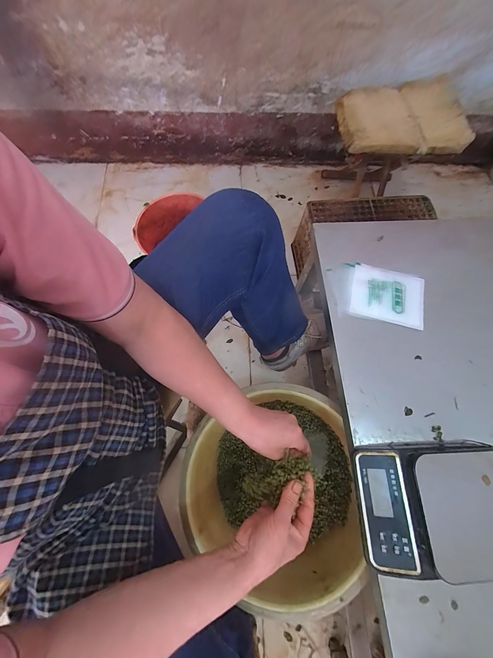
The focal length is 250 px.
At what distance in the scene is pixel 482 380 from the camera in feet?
1.518

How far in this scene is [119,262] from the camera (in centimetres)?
26.9

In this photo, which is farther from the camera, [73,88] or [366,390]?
[73,88]

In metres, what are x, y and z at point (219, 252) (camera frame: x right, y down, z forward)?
(-0.036, -0.103, 0.342)

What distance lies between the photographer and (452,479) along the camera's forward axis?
1.157 feet

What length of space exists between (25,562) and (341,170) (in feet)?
5.301

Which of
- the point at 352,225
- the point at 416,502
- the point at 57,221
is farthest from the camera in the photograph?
the point at 352,225

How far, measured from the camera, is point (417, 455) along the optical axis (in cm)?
36.4

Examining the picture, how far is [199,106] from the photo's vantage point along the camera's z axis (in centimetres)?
102.8

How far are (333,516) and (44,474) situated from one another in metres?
0.522

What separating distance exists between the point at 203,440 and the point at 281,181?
1.241m

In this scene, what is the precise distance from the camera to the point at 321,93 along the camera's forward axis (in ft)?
3.392

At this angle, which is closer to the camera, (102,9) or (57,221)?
(57,221)

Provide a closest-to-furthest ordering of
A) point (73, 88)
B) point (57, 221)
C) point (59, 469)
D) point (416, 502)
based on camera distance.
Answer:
1. point (57, 221)
2. point (59, 469)
3. point (416, 502)
4. point (73, 88)

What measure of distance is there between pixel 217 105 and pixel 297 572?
1481 millimetres

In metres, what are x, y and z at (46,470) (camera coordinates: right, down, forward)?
(-0.162, 0.114, 0.206)

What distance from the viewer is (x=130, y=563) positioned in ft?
1.101

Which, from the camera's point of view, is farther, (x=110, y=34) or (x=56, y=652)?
(x=110, y=34)

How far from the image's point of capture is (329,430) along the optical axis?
55.6 centimetres

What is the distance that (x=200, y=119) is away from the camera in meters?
1.075

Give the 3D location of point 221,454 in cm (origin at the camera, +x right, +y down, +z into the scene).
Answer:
(-6.0, 30.3, 61.2)

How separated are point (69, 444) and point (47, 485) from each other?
3.1 cm

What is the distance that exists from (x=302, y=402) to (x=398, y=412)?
184 mm
